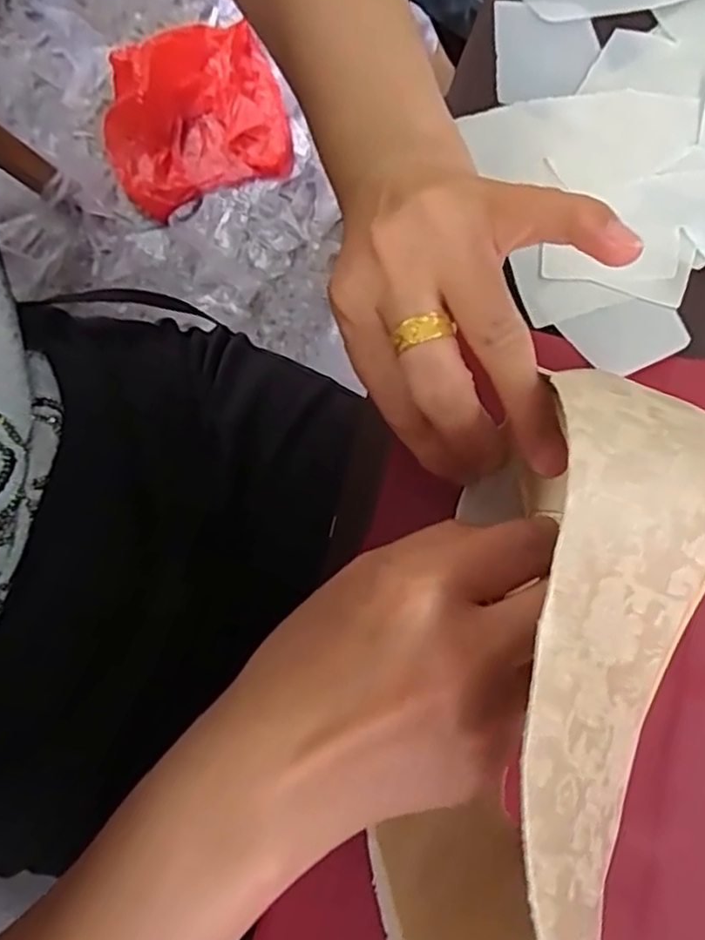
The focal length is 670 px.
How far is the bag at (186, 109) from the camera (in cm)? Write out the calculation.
Edge pixels: (105, 150), (279, 83)
Actual span ≈ 30.8 cm
Apparent span = sqrt((279 - 105)^2 + (150 - 83)^2) = 186 px
Depth = focal length * actual span / apparent span = 670 * 30.8 / 186 = 110.9 cm
